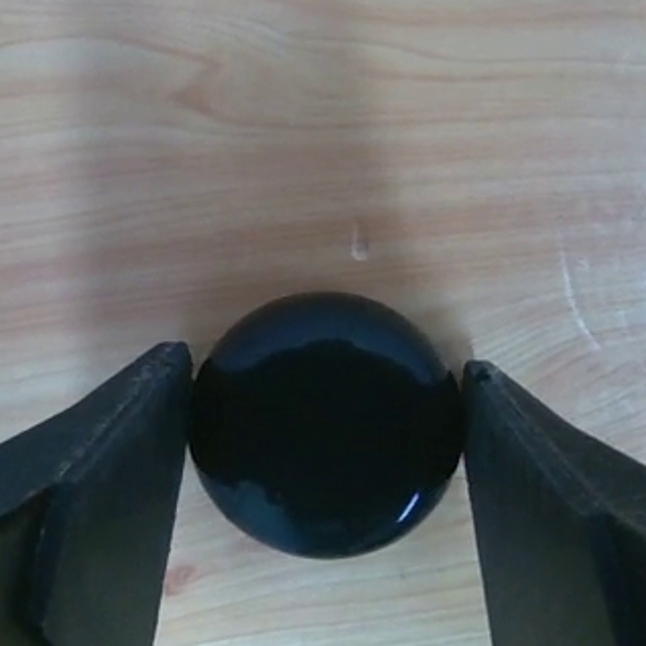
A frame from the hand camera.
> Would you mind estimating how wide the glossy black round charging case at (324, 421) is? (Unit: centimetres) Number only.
4.7
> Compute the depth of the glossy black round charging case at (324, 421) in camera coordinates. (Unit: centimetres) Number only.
13.3
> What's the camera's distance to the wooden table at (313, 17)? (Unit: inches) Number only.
5.5
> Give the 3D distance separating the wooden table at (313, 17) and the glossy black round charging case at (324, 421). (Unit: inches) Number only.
2.8
